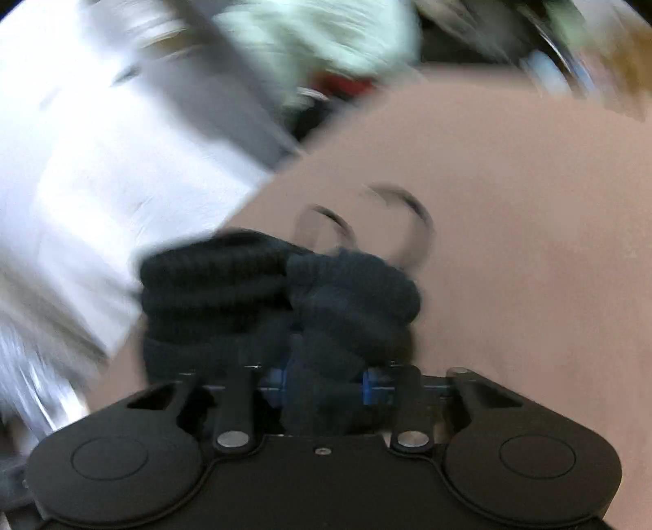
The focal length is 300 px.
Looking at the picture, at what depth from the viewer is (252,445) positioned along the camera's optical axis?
0.055 metres

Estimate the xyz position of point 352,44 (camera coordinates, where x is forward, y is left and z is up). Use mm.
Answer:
(572, -68, 564)

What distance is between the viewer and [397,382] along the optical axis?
8.7 cm

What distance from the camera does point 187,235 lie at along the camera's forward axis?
0.731 metres

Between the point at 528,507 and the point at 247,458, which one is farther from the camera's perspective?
the point at 247,458

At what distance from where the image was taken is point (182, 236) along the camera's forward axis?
72.7 centimetres

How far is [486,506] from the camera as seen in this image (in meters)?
0.035

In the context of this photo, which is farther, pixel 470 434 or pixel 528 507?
pixel 470 434

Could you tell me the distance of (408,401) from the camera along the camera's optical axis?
0.238 ft

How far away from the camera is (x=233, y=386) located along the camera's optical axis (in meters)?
0.083

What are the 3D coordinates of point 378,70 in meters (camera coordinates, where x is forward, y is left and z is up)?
(0.607, -0.132, 0.505)

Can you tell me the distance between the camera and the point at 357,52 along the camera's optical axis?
58.0cm

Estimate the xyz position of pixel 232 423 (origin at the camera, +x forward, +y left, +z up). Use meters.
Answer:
(0.063, 0.021, -0.032)

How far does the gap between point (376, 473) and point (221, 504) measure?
0.028 m

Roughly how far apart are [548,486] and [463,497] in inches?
0.69

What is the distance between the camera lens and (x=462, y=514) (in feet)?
0.115

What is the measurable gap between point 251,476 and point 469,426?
0.047m

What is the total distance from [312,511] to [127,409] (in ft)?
0.171
